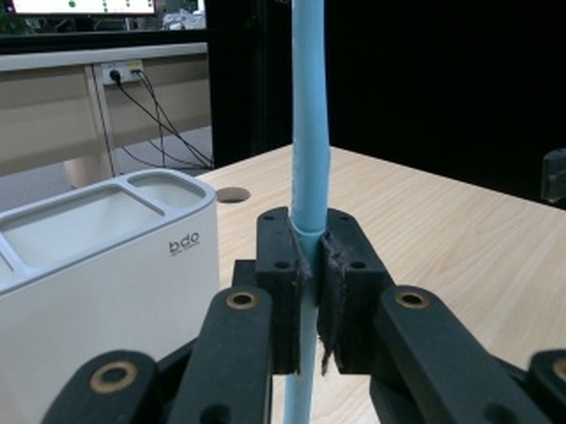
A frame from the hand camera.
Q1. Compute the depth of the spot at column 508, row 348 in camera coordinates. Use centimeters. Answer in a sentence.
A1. From the lens, the spot at column 508, row 348 is about 27.4 cm away.

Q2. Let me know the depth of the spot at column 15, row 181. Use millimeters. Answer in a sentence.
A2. The spot at column 15, row 181 appears at a camera distance of 2057 mm.

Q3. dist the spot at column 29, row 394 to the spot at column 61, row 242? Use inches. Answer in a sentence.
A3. Measured in 3D, the distance from the spot at column 29, row 394 to the spot at column 61, row 242 is 3.5 in.

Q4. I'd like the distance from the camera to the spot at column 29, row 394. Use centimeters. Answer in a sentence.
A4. The distance from the camera to the spot at column 29, row 394 is 17.8 cm.

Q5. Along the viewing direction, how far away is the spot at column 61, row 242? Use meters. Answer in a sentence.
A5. In camera coordinates, the spot at column 61, row 242 has a depth of 0.232 m.

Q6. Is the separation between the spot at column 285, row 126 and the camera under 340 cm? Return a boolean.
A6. true

